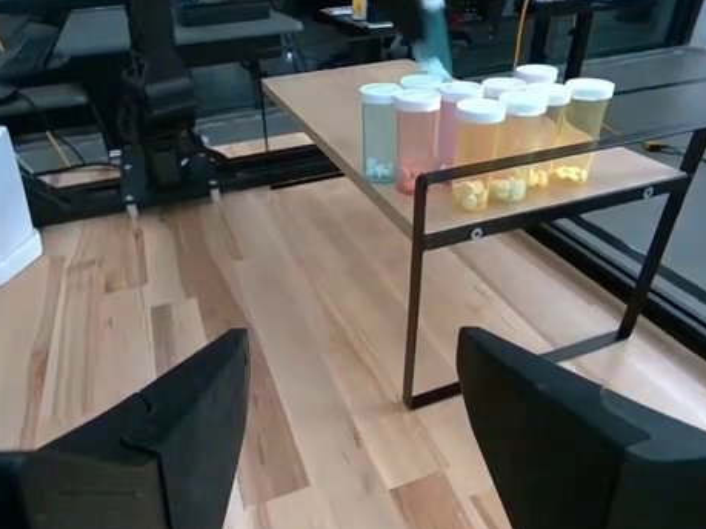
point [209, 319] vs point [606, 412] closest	point [606, 412]
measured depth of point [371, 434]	0.35 m
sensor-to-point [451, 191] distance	0.31 m
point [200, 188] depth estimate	0.63 m
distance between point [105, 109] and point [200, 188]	0.42 m
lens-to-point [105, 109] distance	0.89 m
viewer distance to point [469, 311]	0.45 m
